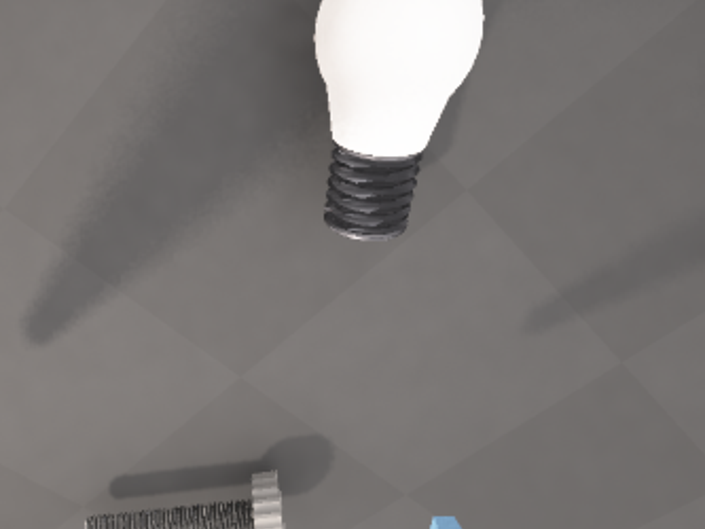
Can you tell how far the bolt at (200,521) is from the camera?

6 inches

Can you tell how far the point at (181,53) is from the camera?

4 inches

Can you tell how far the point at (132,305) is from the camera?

5 inches

